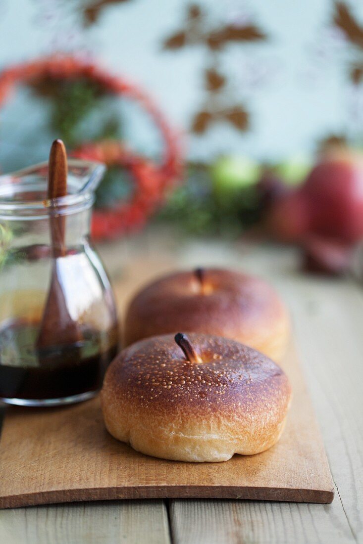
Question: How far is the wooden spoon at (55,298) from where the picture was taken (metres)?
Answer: 0.566 metres

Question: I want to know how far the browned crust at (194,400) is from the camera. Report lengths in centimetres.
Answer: 51.7 centimetres

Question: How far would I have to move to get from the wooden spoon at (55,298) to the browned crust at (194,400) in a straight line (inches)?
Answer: 4.4 inches

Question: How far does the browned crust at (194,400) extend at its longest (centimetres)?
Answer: 10.6 centimetres

